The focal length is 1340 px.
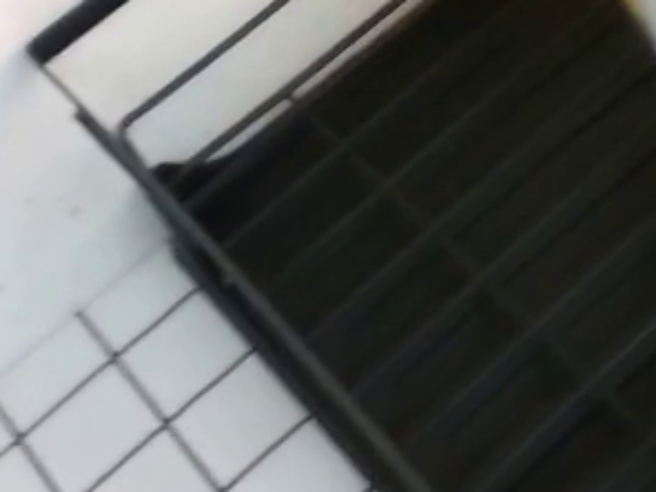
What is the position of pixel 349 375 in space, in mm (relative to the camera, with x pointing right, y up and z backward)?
(8, -51, -530)

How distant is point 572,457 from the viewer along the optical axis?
48.5cm

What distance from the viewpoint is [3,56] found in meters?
0.495

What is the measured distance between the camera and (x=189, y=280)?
0.610m

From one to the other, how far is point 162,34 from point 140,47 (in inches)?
0.41

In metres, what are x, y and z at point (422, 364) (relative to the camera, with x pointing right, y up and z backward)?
(0.037, -0.046, -0.525)

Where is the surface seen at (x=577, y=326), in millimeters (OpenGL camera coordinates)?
(95, -31, -514)

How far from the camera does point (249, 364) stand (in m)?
0.578

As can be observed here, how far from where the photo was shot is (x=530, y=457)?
0.490 meters

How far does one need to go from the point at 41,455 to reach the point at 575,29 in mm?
296

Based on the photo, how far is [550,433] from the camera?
0.493m

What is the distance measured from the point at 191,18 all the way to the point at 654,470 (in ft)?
0.818

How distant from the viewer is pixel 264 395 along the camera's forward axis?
57.0 cm

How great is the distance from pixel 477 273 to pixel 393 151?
3.00 inches

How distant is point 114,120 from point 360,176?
0.354 ft

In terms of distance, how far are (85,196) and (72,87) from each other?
0.193 ft

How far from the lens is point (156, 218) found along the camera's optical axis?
0.601 metres

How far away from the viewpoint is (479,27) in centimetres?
61.0
